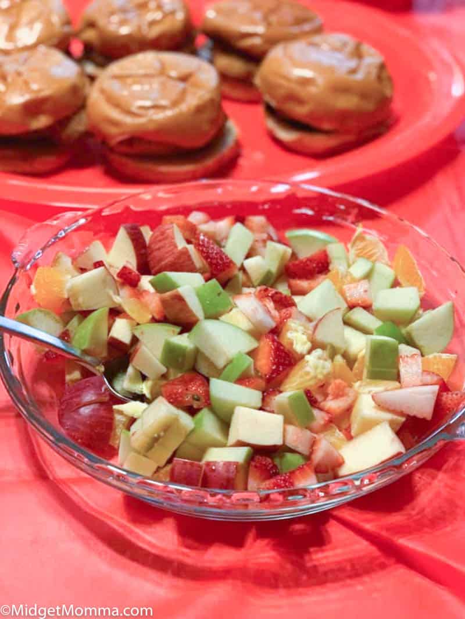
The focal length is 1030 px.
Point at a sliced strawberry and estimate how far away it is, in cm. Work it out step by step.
Location: (272, 359)
Edges: (267, 333), (278, 384)
Span in the image = sqrt((278 - 267)**2 + (384 - 333)**2) = 52 px
Physical span ~ 2.5 cm
Depth = focal length * physical span / span in the image = 1030 * 2.5 / 52 = 49.5 cm
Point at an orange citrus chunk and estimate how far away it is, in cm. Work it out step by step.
Location: (407, 269)
Edges: (397, 248), (420, 294)
Span in the image = sqrt((420 - 397)**2 + (294 - 248)**2) = 51 px
Physical span ~ 2.9 cm
Depth = focal length * physical span / span in the image = 1030 * 2.9 / 51 = 58.6 cm
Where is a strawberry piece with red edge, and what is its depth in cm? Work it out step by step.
Location: (215, 259)
Edges: (196, 234), (230, 278)
Span in the image = sqrt((230 - 196)**2 + (278 - 234)**2) = 56 px
Physical span ~ 3.0 cm
Depth = focal length * physical span / span in the image = 1030 * 3.0 / 56 = 55.2 cm
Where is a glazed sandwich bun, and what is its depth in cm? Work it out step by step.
Location: (161, 117)
Edges: (95, 84), (235, 154)
Span in the image = sqrt((235 - 95)**2 + (154 - 84)**2) = 157 px
Physical span ~ 11.3 cm
Depth = focal length * physical span / span in the image = 1030 * 11.3 / 157 = 74.1 cm
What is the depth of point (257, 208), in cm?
64.2
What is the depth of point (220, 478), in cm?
46.1
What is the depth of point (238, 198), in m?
0.638
